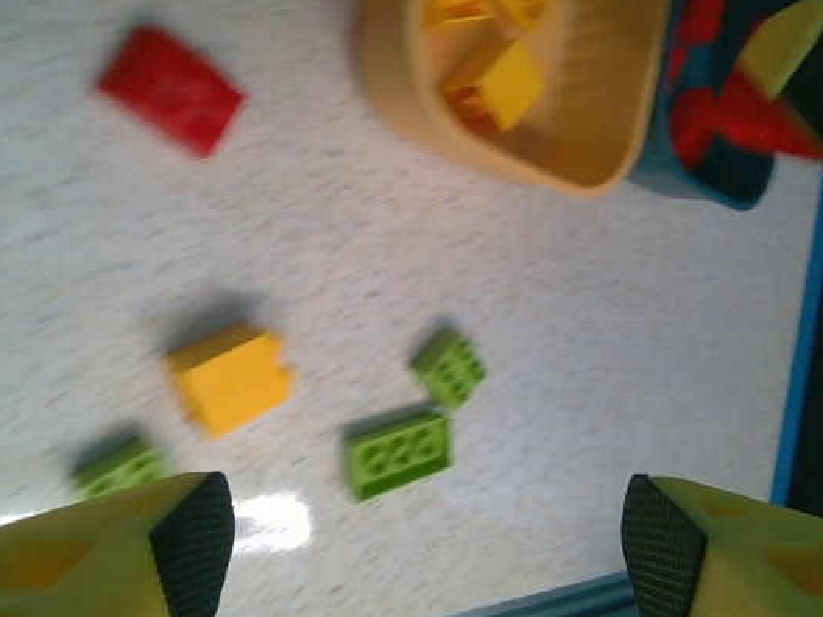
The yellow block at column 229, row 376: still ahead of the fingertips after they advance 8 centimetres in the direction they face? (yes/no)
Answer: Yes.
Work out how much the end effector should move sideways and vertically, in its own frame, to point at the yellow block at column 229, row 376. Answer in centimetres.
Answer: 8.0 to the left, then 7.1 down
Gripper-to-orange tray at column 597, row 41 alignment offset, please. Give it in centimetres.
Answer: 10.0 to the right, then 3.7 up
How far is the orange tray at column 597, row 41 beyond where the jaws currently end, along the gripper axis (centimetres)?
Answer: 32.5
